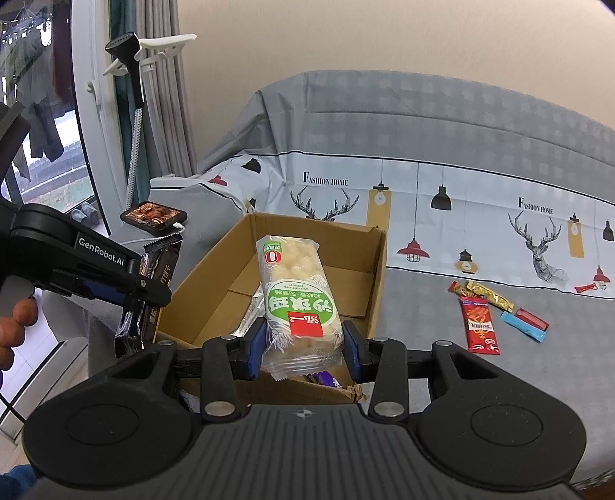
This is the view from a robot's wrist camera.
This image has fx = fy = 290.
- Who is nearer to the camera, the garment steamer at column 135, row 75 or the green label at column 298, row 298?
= green label
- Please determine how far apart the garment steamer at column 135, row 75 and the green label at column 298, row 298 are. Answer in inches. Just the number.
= 35.8
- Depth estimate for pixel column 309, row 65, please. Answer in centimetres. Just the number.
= 79.8
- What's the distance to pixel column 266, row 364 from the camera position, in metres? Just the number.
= 0.127
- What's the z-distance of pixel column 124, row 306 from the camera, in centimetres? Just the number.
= 22.0
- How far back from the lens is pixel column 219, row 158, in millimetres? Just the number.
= 834
